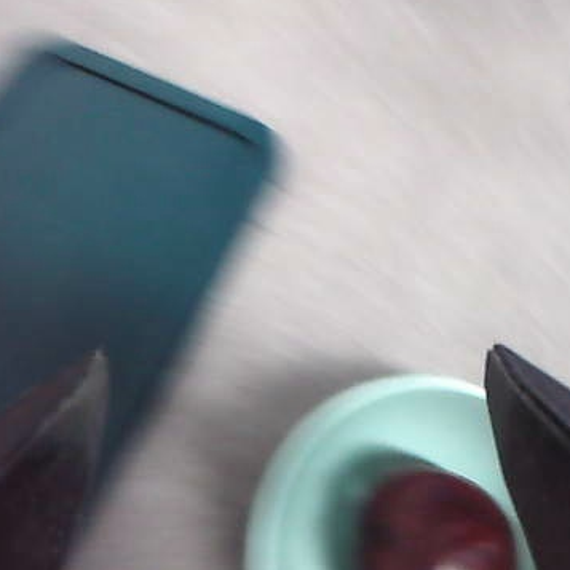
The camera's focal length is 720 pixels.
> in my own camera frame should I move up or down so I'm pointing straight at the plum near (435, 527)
down
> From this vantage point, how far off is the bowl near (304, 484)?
0.27 m
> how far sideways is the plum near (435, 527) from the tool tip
right by 0.04 m
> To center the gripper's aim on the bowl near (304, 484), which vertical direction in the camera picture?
down
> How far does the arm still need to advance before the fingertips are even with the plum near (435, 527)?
0.09 m
